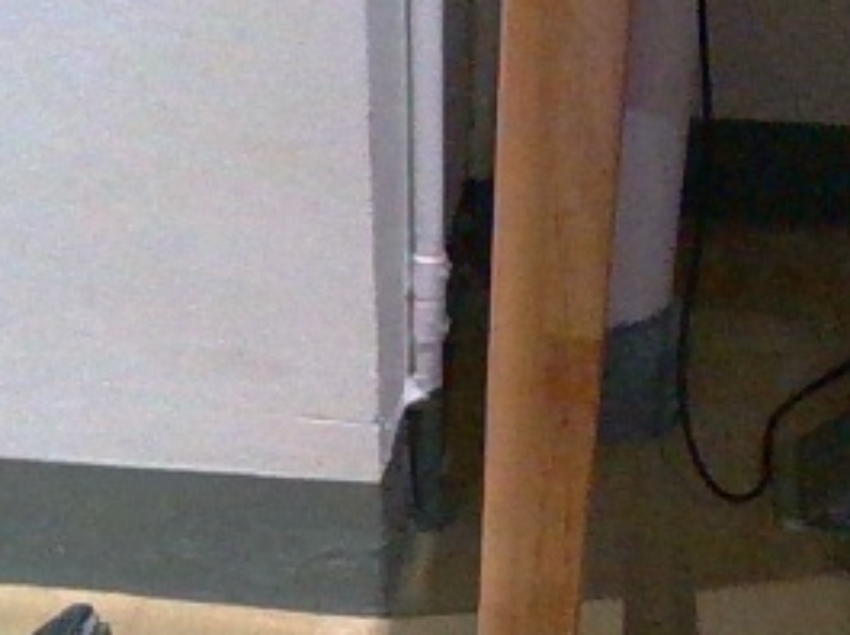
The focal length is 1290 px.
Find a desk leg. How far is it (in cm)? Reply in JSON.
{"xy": [559, 315], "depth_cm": 39.2}
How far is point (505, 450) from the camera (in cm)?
42.5
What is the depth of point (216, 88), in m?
0.68
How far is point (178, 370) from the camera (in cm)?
77.5
